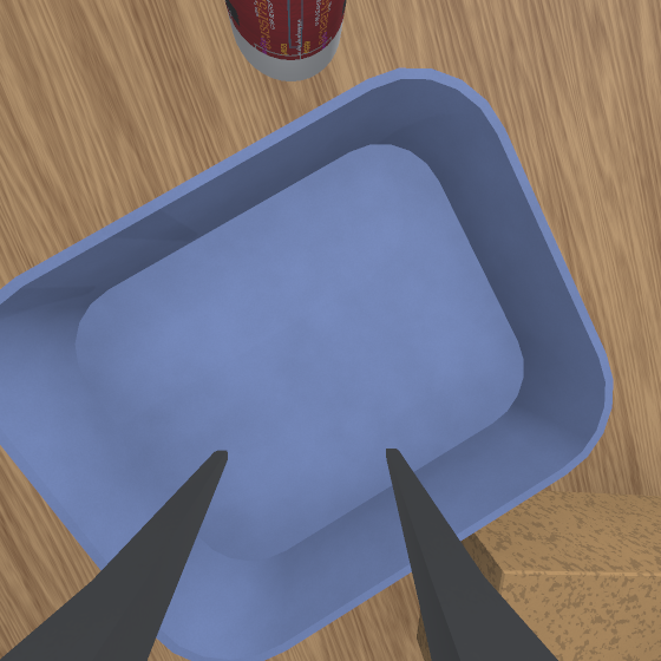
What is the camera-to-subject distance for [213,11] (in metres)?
0.156

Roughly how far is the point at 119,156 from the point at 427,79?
0.481 ft

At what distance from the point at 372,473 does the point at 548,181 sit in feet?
0.644

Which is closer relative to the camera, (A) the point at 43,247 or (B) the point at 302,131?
(B) the point at 302,131

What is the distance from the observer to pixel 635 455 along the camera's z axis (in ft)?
0.679

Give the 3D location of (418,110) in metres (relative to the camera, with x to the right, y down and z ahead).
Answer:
(0.038, -0.094, 0.137)

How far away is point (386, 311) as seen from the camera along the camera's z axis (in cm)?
17.7

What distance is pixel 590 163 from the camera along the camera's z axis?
0.184 m

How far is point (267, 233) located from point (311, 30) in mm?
86

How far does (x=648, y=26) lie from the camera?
0.179 meters

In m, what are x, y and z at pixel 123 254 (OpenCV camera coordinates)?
(-0.086, -0.031, 0.132)

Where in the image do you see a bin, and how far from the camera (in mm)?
(307,359), 176 mm

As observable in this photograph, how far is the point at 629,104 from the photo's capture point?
0.599ft

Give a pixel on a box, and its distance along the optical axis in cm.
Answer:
[577,573], 13.7 cm

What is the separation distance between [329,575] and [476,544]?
0.236 feet

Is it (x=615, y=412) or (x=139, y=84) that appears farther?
(x=615, y=412)

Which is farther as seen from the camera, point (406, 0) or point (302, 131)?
point (406, 0)

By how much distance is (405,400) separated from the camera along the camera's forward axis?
184 millimetres

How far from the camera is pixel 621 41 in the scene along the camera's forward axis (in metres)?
0.178
